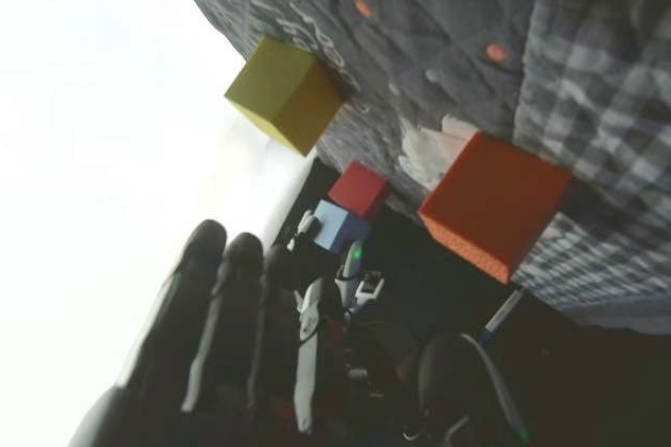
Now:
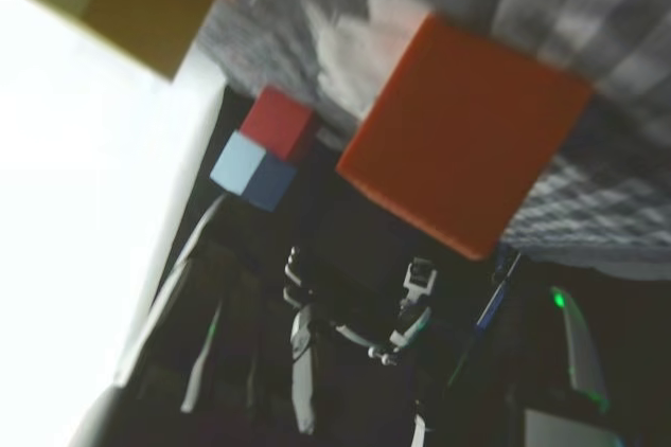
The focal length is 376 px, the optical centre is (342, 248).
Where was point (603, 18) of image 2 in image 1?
[562, 142]
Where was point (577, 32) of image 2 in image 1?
[553, 147]
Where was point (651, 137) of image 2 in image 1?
[609, 203]
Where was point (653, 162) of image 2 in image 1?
[619, 220]
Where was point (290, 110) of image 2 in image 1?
[368, 181]
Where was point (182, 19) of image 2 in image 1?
[319, 119]
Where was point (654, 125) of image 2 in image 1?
[608, 196]
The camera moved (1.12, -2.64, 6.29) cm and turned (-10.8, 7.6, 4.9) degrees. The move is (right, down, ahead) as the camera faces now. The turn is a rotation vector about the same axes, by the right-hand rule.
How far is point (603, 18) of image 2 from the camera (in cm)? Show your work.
Same point in image 1: (562, 142)
Lens distortion: too large to triangulate
Estimated depth ≈ 5.8 cm
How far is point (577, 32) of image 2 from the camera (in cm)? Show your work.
Same point in image 1: (553, 147)
Lens distortion: too large to triangulate
Estimated depth ≈ 6.3 cm
